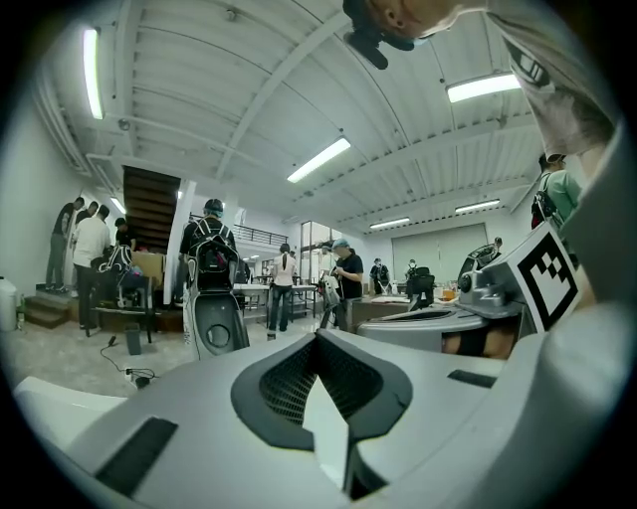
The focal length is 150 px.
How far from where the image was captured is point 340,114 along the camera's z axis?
141.5 centimetres

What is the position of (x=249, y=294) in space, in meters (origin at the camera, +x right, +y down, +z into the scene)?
(-1.227, 0.746, 2.483)

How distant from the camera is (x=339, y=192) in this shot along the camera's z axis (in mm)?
3179

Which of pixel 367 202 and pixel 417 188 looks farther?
pixel 367 202

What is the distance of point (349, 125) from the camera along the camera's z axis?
61.64 inches

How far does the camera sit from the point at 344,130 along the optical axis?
1.652m

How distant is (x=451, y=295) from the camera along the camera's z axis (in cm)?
344.7

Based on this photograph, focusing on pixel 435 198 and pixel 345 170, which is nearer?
pixel 345 170

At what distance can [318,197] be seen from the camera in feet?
10.020

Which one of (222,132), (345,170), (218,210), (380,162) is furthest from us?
(345,170)

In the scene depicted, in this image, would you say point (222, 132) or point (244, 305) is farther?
point (244, 305)

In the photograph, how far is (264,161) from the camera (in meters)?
2.224

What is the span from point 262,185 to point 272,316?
2612 millimetres

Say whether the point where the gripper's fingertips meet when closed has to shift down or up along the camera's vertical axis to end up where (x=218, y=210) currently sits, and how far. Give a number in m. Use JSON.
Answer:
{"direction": "up", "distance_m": 0.430}

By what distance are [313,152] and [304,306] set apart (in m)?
3.207

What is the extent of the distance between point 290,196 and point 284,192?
0.210 meters

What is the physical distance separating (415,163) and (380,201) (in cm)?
141.5

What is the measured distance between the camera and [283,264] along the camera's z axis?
249.9cm

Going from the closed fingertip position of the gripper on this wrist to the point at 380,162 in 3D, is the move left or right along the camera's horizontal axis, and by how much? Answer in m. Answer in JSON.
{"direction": "right", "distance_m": 0.993}

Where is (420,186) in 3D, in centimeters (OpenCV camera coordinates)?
(219.3, -143.5, 268.6)

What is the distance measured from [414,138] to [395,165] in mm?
493

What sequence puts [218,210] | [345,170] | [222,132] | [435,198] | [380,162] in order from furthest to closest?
[435,198], [345,170], [380,162], [222,132], [218,210]

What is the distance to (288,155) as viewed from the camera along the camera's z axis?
212.3 cm

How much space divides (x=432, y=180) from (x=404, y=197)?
0.797 metres

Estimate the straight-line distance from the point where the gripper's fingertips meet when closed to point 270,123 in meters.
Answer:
2.320

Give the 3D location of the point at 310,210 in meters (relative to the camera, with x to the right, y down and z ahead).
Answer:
(-0.218, -1.156, 3.927)

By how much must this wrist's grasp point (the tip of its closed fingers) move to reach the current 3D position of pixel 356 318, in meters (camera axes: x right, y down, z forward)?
(0.315, 0.496, 1.060)
